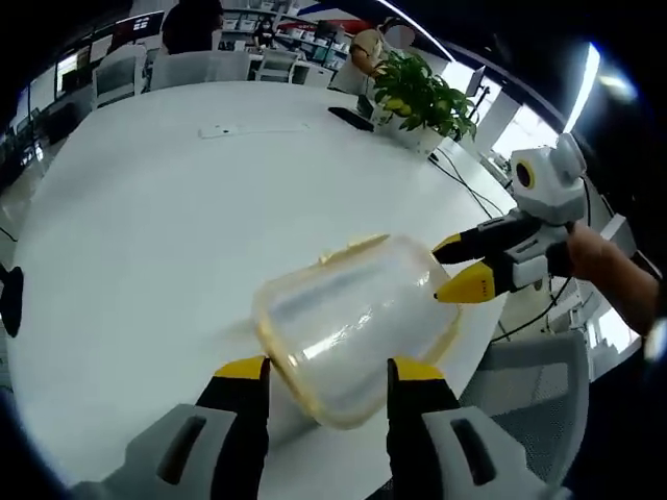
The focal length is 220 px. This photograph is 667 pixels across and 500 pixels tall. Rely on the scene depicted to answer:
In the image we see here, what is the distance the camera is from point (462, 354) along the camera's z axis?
0.787 ft

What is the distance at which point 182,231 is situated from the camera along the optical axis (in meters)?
0.206

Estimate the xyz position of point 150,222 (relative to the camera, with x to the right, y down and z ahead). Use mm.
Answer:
(-213, -42, 194)

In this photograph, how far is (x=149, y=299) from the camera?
0.500 ft

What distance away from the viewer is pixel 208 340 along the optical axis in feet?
0.519

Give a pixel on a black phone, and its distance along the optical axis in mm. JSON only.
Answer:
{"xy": [350, 116], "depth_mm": 633}

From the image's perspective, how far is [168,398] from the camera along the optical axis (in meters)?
0.114

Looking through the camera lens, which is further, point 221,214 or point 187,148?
point 187,148

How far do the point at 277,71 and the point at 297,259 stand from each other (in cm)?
324.7

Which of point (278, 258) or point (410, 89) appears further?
point (410, 89)

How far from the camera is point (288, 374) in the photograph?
109 millimetres

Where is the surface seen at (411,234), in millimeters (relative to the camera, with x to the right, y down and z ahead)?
(133, -38, 346)

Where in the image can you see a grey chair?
(521, 385)

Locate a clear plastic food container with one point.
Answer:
[350,319]

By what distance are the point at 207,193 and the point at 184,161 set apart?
98 mm

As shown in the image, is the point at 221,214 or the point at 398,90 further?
the point at 398,90

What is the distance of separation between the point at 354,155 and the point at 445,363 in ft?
1.425

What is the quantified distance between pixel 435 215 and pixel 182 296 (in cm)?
45.8

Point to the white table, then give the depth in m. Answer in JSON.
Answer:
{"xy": [145, 241], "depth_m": 0.181}

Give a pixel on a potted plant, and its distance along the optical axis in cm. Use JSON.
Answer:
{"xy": [422, 99], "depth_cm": 50.2}

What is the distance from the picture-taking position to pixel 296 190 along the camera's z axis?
309 mm

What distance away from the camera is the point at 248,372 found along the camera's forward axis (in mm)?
87
